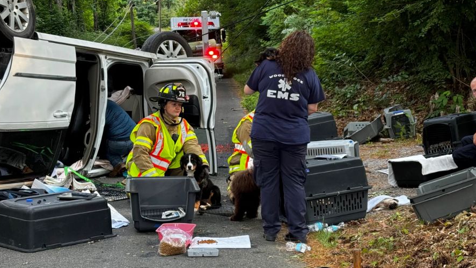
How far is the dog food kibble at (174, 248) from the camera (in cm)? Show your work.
Edge pixels: (158, 248), (186, 249)
True size ≈ 24.5 cm
Apparent size = √((186 − 158)² + (249 − 248)²) = 28 px
Focal length ≈ 640 px
Distance = focal length × true size / apparent size = 640 × 24.5 / 28 = 560.0 cm
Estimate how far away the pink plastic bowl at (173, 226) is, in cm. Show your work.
Edge pixels: (155, 231), (194, 230)
True size ≈ 35.7 cm
Apparent size = √((194 − 155)² + (231 − 230)²) = 39 px
Distance = focal length × true size / apparent size = 640 × 35.7 / 39 = 585.8 cm
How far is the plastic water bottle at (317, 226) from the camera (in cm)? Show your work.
Edge pixels: (308, 229), (327, 224)
True size ≈ 19.3 cm
Apparent size = √((327 − 308)² + (229 − 224)²) = 20 px
Distance = focal length × true size / apparent size = 640 × 19.3 / 20 = 617.6 cm
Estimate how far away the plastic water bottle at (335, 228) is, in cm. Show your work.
Edge pixels: (323, 230), (345, 225)
True size ≈ 22.1 cm
Apparent size = √((345 − 323)² + (230 − 225)²) = 23 px
Distance = focal length × true size / apparent size = 640 × 22.1 / 23 = 615.0 cm
